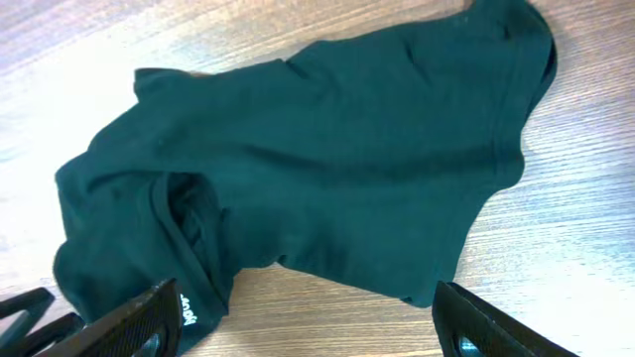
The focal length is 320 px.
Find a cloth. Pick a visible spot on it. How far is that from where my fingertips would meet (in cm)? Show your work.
Where the fingertips would meet: pixel (313, 295), depth: about 9.5 cm
Cloth: pixel (320, 162), depth: about 25.7 cm
Ahead = object depth - fingertip depth = 25.7 - 9.5 = 16.2 cm
Right of the fingertips: about 0.5 cm
Down from the fingertips: about -4.7 cm
Total distance = sqrt(ahead^2 + right^2 + down^2) = sqrt(16.2^2 + 0.5^2 + (-4.7)^2) = 16.9 cm
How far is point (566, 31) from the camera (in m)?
0.233
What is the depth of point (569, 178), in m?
0.238
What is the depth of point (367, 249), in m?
0.258
